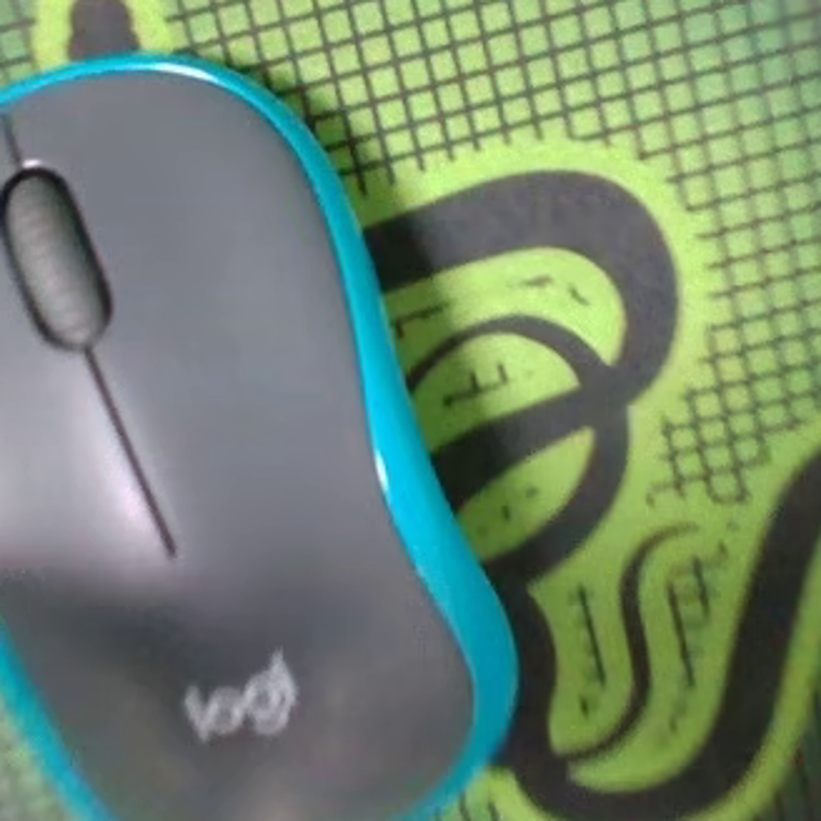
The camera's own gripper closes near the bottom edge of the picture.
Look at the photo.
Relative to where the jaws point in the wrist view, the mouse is 1.5 cm up.
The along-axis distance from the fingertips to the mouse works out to 2.4 cm.
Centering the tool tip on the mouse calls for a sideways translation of 1.6 cm to the left.
